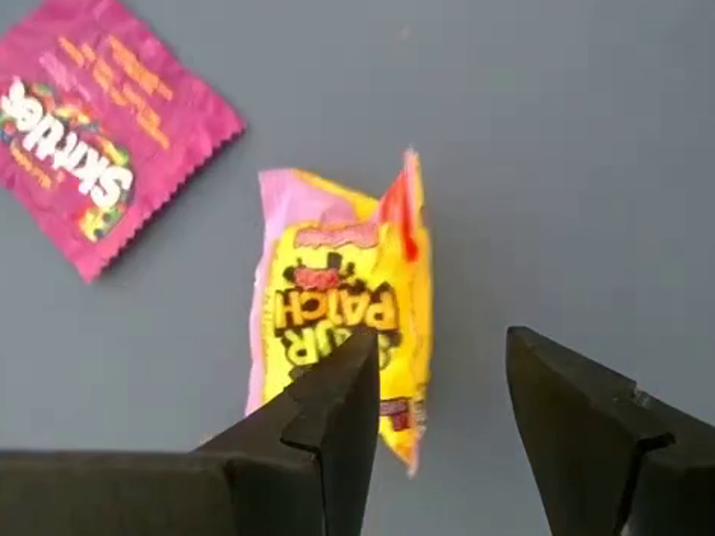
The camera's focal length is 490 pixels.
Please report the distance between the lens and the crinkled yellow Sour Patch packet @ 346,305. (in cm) 12.7
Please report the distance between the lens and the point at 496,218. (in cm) 14.4
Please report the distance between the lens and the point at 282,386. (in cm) 13.8
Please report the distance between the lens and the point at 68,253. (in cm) 16.7
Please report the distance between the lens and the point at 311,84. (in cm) 16.0
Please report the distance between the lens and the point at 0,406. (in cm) 16.7
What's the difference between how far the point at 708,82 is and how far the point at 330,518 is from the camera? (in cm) 7.1
